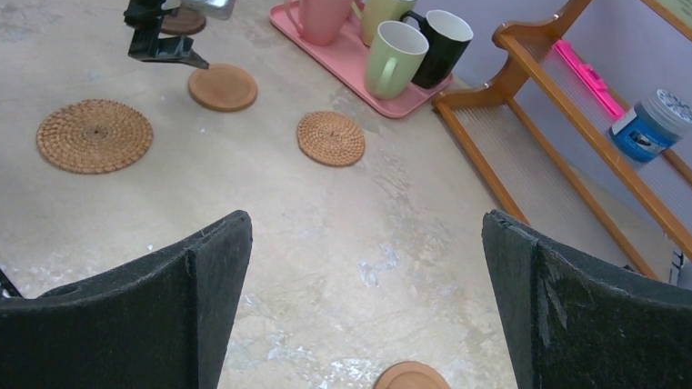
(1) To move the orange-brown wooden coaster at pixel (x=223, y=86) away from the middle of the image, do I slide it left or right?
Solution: Left.
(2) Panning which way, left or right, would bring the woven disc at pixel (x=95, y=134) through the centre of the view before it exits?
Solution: Left.
